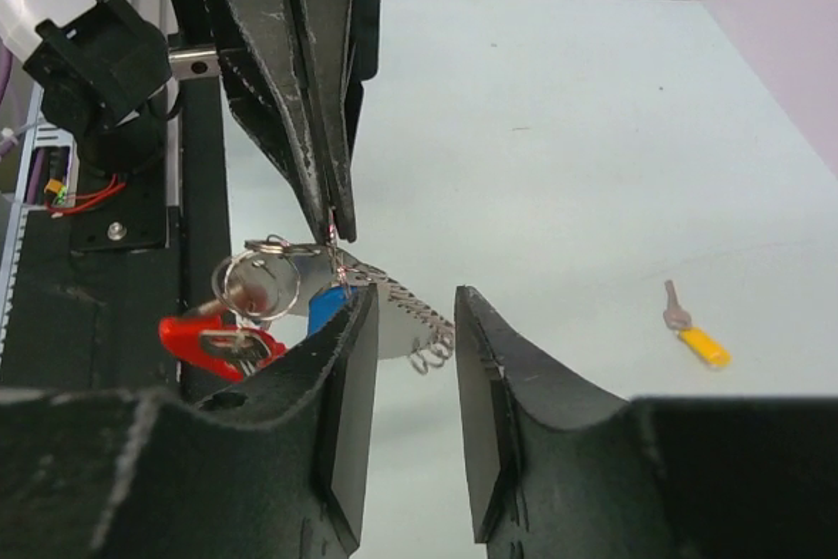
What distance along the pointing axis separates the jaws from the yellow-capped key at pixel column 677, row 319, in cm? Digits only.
17.7
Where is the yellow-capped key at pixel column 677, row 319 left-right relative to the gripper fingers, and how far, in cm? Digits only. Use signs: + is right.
23.7
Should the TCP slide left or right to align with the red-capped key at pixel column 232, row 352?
left
